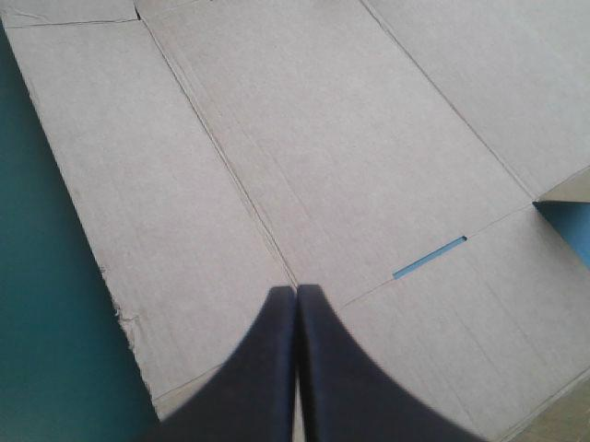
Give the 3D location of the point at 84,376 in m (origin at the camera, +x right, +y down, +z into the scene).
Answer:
(-0.110, 0.095, 0.245)

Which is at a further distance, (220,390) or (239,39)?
(239,39)

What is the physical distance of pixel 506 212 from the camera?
12.08 inches

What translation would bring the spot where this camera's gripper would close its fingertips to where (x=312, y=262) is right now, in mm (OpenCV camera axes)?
(11, 8, 160)

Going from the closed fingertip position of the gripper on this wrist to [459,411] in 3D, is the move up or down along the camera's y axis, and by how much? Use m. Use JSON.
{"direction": "down", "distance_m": 0.085}

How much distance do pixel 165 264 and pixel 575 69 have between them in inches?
13.45

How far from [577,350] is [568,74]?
0.212m

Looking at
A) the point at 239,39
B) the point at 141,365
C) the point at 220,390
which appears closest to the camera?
the point at 220,390

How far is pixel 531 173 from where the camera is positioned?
32.1 centimetres

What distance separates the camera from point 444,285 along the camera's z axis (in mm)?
281

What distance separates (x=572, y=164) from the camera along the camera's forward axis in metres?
0.325

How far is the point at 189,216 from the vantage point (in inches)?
11.22

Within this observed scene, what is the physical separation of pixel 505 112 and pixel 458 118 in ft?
0.119

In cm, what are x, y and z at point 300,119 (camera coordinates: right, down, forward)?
(0.6, -5.7, 32.7)

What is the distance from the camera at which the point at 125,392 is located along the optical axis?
0.800ft

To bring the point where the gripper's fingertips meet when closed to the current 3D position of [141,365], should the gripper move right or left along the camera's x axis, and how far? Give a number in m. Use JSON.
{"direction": "left", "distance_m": 0.081}

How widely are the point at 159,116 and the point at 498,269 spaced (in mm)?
245

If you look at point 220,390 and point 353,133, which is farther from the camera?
point 353,133

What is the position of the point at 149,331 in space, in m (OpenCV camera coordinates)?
(-0.078, 0.073, 0.251)

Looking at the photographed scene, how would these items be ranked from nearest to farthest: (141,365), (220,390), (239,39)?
(220,390), (141,365), (239,39)

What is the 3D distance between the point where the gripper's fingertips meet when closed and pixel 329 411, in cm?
5.5

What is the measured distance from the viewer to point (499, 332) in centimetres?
27.2

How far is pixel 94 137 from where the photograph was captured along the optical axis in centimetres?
30.5

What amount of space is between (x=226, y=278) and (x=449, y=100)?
211mm

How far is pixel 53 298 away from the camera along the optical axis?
260 millimetres

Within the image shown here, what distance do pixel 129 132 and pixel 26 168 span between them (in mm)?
67

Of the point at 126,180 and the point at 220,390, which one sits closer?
the point at 220,390
